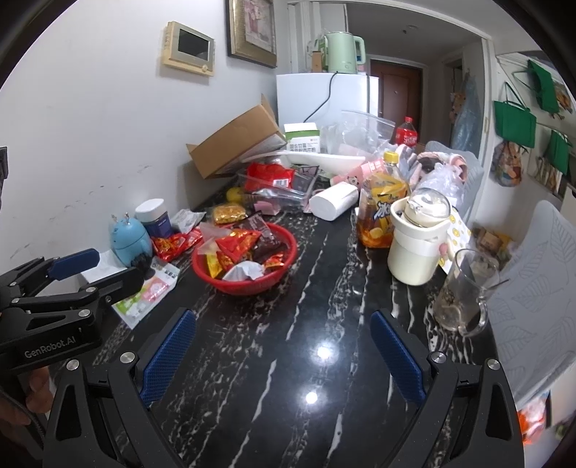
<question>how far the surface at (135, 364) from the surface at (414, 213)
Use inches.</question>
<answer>About 14.0 in apart.</answer>
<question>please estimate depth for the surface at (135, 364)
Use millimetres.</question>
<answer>61 mm.</answer>
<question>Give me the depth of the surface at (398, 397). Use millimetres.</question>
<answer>Estimated at 194 mm.</answer>
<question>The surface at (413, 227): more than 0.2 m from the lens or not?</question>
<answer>yes</answer>
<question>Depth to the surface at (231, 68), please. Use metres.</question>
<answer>0.689 m, roughly.</answer>
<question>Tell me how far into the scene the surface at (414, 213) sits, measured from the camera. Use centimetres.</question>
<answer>I'd say 29.8 cm.</answer>
